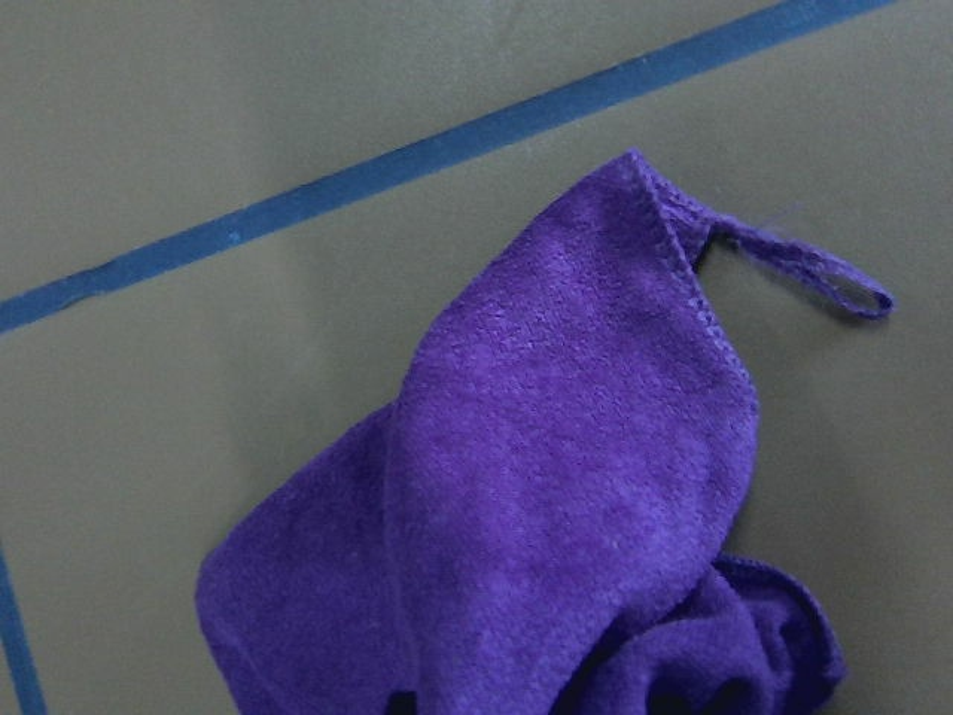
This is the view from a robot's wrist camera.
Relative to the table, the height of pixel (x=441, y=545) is 2 inches.
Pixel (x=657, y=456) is 1 inch above the table.
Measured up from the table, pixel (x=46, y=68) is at 0 inches.
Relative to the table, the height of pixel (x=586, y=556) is 2 inches.
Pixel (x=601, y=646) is 2 inches above the table.
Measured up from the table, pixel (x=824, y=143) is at 0 inches.
